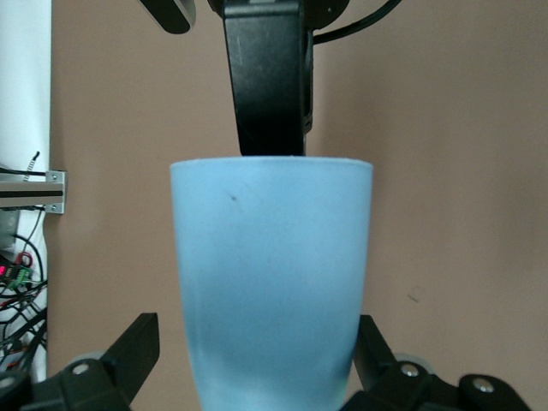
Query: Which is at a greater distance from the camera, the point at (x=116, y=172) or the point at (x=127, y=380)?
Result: the point at (x=116, y=172)
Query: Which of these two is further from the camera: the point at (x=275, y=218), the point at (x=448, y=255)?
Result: the point at (x=448, y=255)
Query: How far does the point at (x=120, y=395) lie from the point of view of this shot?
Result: approx. 0.09 metres
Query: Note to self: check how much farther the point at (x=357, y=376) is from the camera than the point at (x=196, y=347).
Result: approx. 0.44 metres
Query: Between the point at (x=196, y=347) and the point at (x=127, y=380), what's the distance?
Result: approx. 0.03 metres
